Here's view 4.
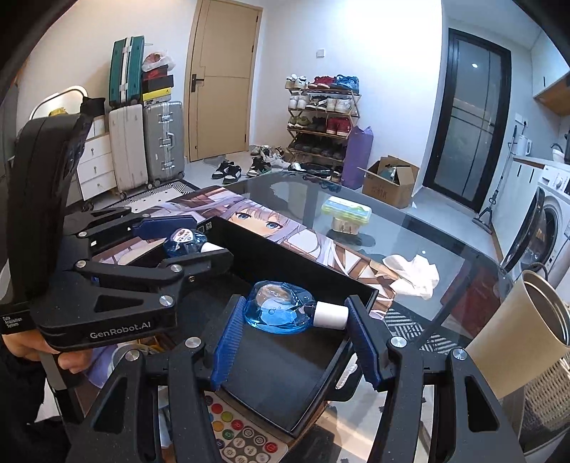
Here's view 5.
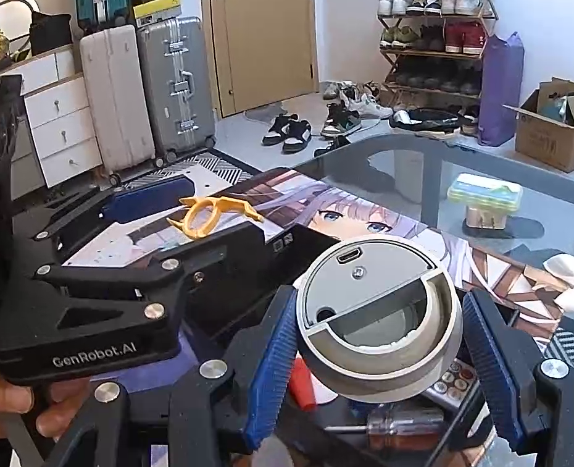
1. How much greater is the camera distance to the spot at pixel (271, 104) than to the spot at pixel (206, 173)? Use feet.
About 3.2 feet.
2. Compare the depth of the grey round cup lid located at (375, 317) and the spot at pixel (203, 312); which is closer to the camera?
The grey round cup lid located at (375, 317).
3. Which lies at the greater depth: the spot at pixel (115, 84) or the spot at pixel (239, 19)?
The spot at pixel (239, 19).
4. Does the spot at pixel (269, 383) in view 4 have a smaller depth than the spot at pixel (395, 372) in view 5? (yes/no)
No.
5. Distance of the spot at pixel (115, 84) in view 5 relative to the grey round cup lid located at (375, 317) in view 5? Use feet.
About 6.2 feet.
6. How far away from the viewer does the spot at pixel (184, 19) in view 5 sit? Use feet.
About 5.5 feet.
